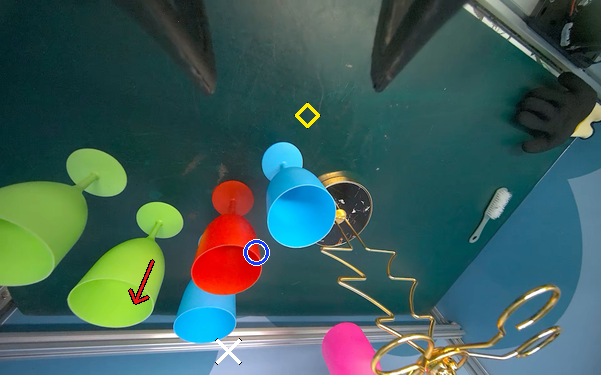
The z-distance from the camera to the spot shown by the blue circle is 26.6 cm.
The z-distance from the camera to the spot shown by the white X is 51.2 cm.
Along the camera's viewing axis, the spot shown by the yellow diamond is 35.5 cm out.
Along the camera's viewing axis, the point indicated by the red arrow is 28.4 cm out.
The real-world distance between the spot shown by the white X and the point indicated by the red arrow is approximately 31.4 cm.
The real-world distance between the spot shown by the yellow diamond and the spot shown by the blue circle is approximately 22.7 cm.
